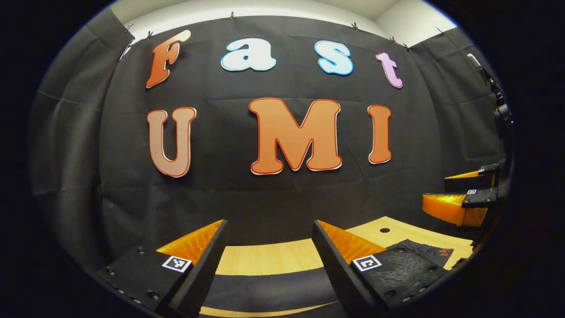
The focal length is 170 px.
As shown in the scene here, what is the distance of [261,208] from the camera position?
0.685 m

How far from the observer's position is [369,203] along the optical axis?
0.819m

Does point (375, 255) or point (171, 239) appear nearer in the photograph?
point (375, 255)

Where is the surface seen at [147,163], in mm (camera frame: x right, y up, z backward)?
(-640, -35, -584)

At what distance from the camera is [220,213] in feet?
2.108

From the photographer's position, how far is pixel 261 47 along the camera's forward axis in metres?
0.627

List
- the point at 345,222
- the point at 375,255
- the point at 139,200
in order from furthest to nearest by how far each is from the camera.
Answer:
1. the point at 345,222
2. the point at 139,200
3. the point at 375,255

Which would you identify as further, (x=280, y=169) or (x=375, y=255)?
(x=280, y=169)

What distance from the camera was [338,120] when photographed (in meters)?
0.718

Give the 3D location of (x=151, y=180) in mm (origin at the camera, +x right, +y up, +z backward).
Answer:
(-618, -124, -593)

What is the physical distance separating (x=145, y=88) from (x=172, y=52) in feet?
0.918

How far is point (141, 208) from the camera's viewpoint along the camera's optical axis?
0.553m

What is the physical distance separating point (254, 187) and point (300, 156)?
0.806 ft

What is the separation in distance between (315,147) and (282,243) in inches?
22.03

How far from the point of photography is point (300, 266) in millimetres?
521

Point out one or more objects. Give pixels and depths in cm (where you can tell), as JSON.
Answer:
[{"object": "black cloth wall", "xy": [269, 201], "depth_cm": 69.0}, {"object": "jeans", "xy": [269, 290]}, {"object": "wooden table", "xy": [259, 256], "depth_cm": 60.1}, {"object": "small tag", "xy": [444, 253]}]

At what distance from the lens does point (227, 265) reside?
1.687ft

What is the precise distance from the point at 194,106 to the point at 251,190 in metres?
0.485
